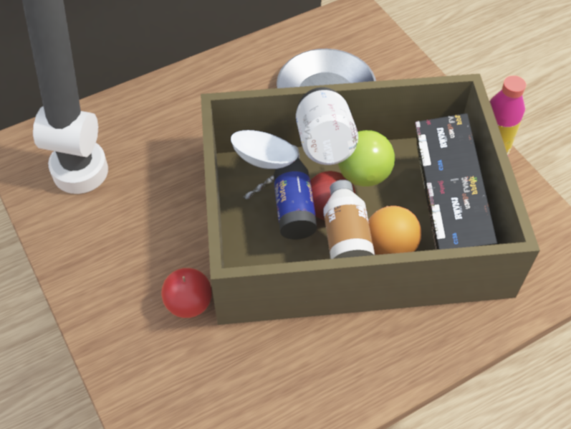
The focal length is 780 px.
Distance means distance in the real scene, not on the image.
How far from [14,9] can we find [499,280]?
33.77 inches

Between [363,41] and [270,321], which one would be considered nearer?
[270,321]

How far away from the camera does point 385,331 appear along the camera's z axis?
1.014 meters

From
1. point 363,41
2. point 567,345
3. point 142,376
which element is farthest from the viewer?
point 567,345

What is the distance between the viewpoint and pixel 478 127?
1.096m

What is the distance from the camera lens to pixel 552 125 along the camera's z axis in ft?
7.005

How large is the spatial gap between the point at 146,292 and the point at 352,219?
0.296 m

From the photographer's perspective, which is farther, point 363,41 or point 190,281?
point 363,41

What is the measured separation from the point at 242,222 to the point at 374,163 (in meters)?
0.211

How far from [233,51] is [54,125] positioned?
1.240 ft

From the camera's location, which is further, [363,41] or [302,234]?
[363,41]

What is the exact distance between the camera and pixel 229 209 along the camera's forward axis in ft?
3.674

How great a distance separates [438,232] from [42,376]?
1.073 m

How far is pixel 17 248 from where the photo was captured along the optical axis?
6.246 ft

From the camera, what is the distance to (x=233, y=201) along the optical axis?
112.8cm

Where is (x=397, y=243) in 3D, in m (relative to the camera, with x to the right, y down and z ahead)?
(0.147, 0.038, 1.017)

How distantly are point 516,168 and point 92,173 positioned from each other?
2.058 ft

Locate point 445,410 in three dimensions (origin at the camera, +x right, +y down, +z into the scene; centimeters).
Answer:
(34.6, 42.2, 167.3)

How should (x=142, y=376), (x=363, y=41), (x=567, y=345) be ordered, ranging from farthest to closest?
(x=567, y=345) → (x=363, y=41) → (x=142, y=376)

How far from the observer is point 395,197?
44.60 inches

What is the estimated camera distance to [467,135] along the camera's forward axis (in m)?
1.062

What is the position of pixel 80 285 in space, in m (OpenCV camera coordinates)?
(-0.277, 0.096, 1.051)

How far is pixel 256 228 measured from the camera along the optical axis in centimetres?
110.2
